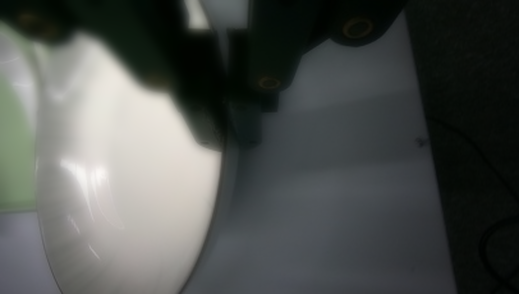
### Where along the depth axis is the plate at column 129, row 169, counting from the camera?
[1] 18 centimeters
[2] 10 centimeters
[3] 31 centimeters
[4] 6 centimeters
1

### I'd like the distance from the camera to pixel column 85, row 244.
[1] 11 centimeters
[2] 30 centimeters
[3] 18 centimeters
3

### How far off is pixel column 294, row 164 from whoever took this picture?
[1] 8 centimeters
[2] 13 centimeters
2

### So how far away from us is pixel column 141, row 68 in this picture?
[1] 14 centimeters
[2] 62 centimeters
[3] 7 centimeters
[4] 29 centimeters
3

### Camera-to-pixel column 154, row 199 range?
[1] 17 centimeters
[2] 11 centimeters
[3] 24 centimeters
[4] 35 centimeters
1

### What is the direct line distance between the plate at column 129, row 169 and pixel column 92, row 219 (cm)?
4 centimeters.

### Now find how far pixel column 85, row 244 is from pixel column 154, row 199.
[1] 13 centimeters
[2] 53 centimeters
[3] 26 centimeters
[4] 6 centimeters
4

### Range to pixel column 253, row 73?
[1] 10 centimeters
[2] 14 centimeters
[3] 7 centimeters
3

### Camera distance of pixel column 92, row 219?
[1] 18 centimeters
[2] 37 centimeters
1

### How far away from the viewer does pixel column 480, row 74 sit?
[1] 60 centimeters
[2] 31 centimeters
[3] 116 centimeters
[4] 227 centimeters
1

